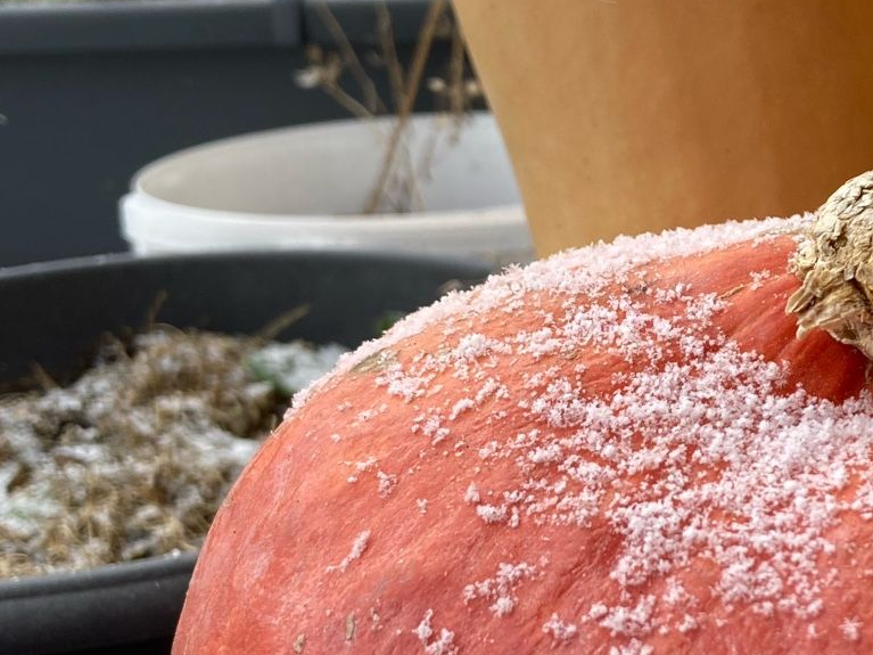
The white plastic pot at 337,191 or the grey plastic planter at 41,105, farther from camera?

the grey plastic planter

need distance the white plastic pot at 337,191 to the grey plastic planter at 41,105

259 millimeters

